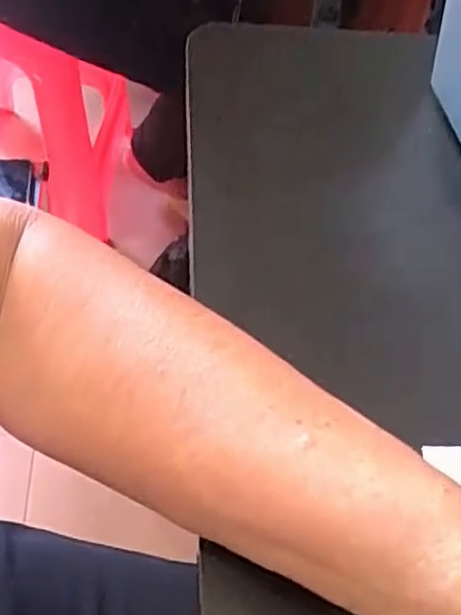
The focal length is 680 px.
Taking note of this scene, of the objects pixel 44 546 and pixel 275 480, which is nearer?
pixel 275 480

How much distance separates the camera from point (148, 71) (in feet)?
3.292

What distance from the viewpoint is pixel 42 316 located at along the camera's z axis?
0.839 feet

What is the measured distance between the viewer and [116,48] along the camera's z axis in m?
0.971

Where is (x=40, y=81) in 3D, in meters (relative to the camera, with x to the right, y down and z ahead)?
(-0.309, -0.366, 1.077)

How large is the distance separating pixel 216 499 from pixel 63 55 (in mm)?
876

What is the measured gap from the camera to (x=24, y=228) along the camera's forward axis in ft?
0.914

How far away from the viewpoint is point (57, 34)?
93.4cm

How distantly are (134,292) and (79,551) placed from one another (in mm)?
229

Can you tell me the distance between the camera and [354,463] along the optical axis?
0.691 ft

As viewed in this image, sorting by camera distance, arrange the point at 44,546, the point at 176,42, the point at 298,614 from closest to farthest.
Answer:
1. the point at 298,614
2. the point at 44,546
3. the point at 176,42

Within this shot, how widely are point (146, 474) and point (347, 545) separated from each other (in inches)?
2.97

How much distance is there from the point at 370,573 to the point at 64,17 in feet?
2.989

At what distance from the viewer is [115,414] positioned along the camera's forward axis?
24.2 cm

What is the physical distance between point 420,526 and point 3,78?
1430 millimetres

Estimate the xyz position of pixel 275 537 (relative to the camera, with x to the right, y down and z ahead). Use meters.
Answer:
(0.014, 0.073, 0.219)

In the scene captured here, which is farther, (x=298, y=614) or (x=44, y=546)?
(x=44, y=546)

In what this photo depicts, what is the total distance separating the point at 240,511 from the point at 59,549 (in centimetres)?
23.5

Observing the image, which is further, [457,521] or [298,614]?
[298,614]

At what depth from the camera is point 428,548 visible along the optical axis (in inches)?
7.63

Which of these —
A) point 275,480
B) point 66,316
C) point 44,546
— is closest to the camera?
point 275,480

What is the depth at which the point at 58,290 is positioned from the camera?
261mm

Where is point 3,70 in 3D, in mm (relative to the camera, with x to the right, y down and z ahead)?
(-471, -492, 1375)
